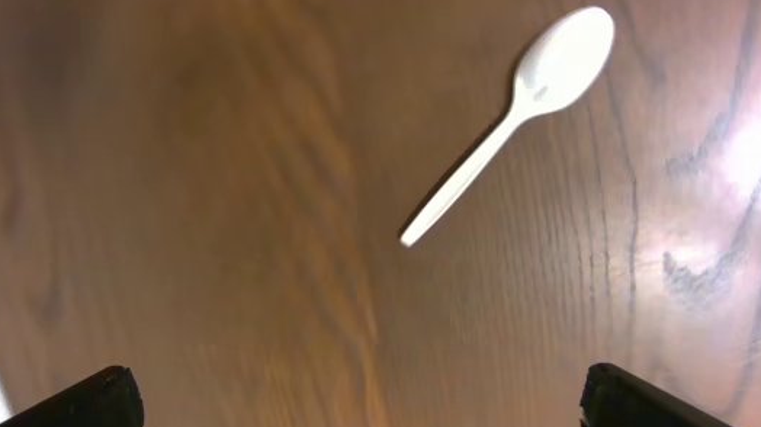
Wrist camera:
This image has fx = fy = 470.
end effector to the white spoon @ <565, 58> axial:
200 millimeters
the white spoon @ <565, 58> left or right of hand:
right
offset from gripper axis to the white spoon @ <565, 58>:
right by 114 millimeters, up by 51 millimeters
